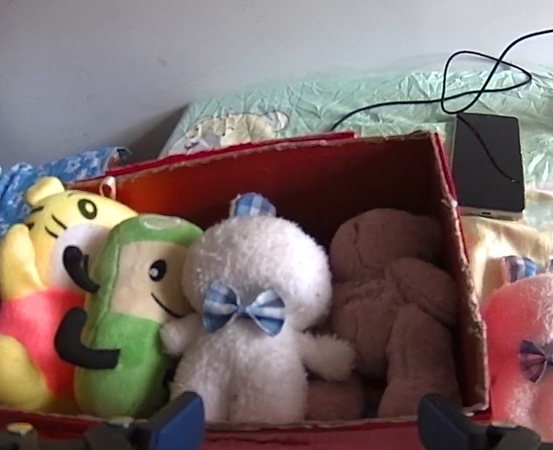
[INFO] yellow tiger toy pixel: (37, 303)
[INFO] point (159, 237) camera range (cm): 26.7
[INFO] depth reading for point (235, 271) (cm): 22.8
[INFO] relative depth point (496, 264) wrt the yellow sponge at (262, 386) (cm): not in the image
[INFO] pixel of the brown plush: (395, 303)
